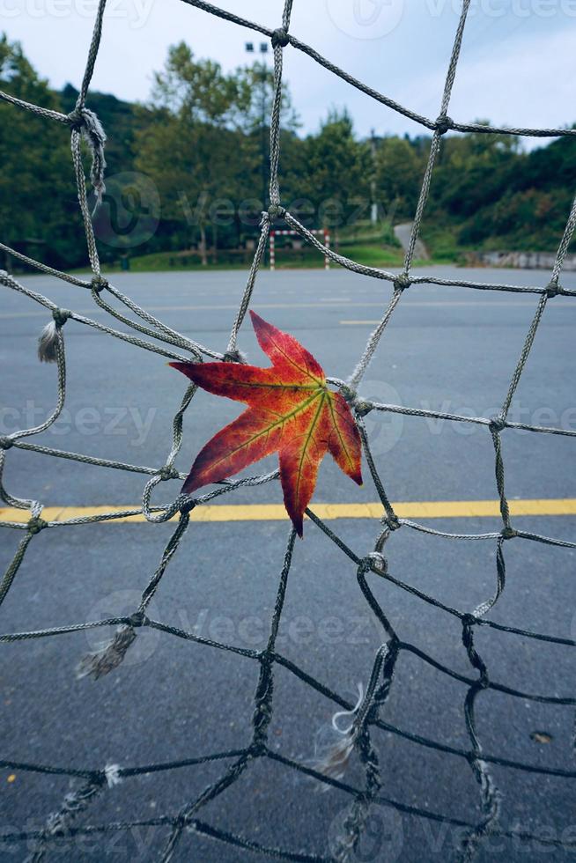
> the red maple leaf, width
About 10.6 centimetres.
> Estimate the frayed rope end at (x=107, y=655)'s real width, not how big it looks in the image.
About 1.7 centimetres.
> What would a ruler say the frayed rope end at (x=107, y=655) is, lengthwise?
About 4.8 centimetres.
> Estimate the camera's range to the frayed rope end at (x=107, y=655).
About 45.8 centimetres.
